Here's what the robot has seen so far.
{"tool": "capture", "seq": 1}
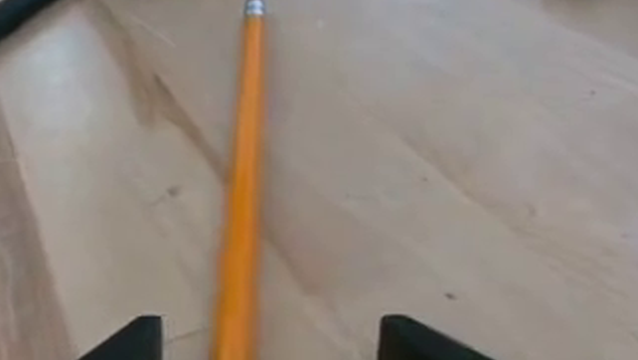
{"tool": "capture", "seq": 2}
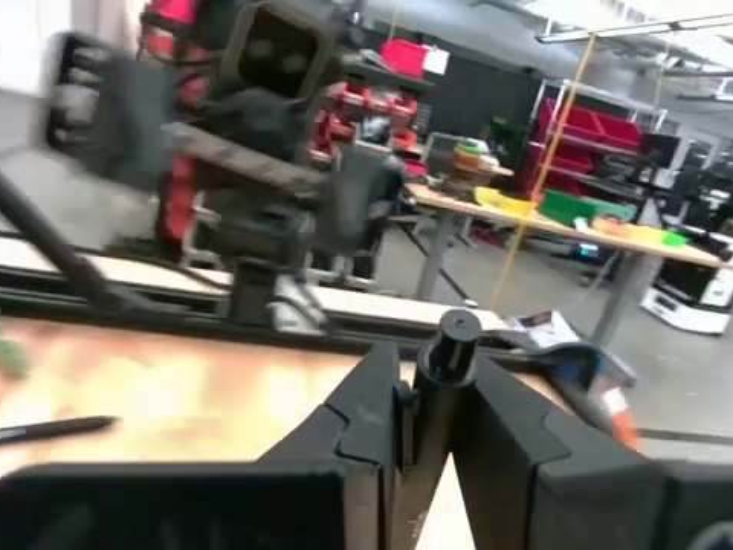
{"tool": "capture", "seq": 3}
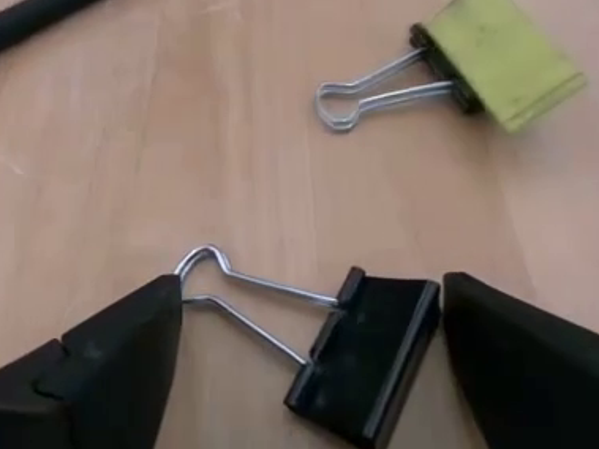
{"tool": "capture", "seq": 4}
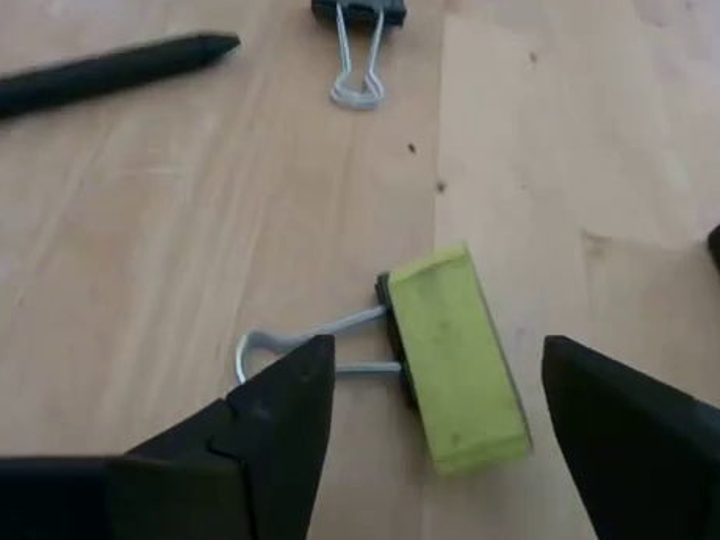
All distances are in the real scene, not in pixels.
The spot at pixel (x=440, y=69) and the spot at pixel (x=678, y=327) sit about 11.6 centimeters from each other.
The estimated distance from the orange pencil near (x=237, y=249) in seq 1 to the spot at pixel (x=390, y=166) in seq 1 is 5.1 centimeters.
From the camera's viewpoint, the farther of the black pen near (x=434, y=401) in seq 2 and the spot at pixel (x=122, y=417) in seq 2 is the spot at pixel (x=122, y=417) in seq 2.
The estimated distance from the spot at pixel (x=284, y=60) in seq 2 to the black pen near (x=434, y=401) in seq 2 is 23.2 centimeters.
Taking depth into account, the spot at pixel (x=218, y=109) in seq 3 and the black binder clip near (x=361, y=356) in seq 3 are 5.9 centimeters apart.
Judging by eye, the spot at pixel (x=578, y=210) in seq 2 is 237.1 centimeters from the camera.
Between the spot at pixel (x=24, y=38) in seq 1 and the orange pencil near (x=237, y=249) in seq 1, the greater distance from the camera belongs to the spot at pixel (x=24, y=38) in seq 1.
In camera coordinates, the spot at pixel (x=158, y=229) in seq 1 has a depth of 13.6 centimeters.
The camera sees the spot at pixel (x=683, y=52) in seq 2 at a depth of 462.9 centimeters.
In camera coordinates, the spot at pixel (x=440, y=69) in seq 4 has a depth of 18.1 centimeters.
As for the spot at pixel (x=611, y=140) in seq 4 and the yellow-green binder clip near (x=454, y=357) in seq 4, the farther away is the spot at pixel (x=611, y=140) in seq 4.
